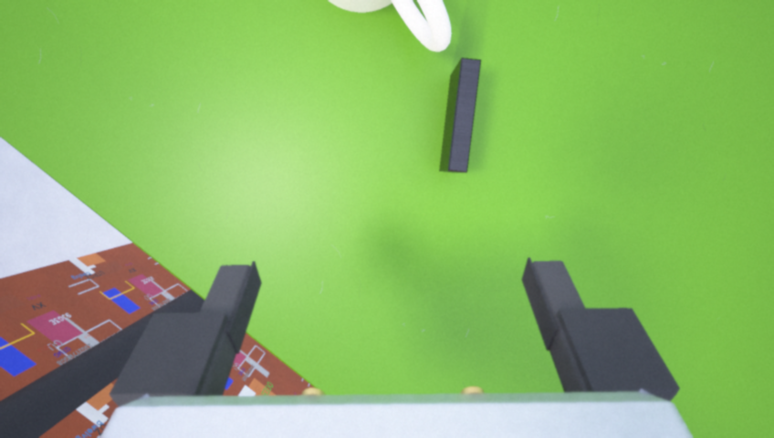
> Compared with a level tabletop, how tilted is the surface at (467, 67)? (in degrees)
0 deg
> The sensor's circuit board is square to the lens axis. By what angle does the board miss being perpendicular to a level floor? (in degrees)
83 deg
